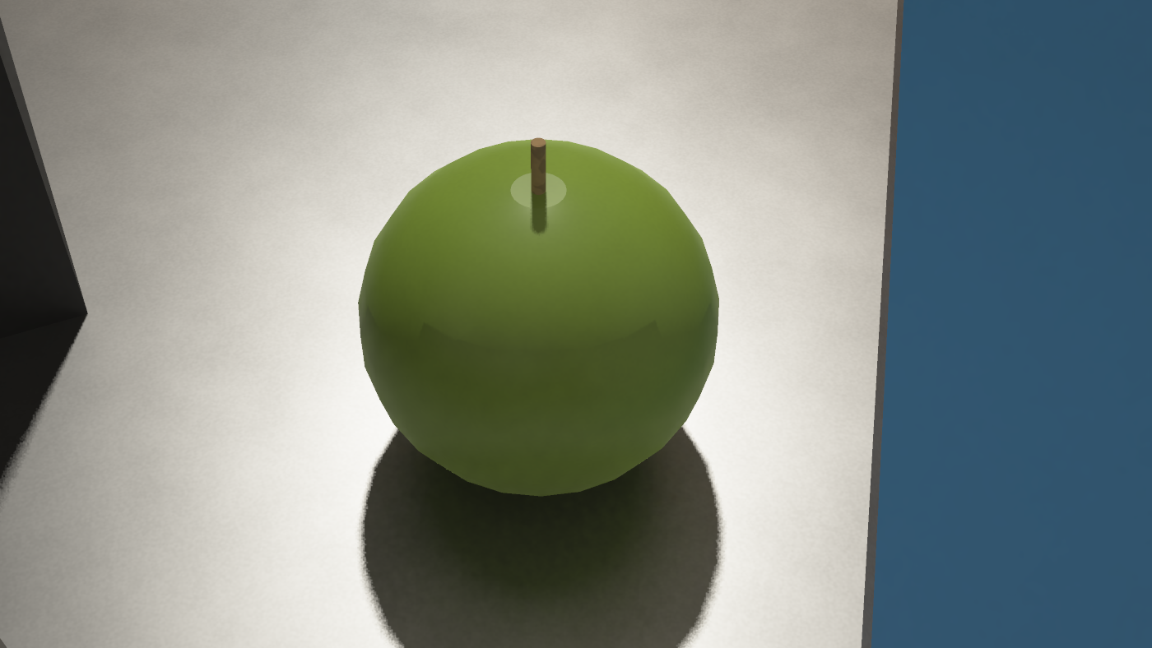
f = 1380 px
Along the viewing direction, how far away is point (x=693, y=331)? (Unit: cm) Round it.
24cm

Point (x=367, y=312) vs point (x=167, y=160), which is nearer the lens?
point (x=367, y=312)

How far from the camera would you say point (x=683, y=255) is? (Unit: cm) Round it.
24cm

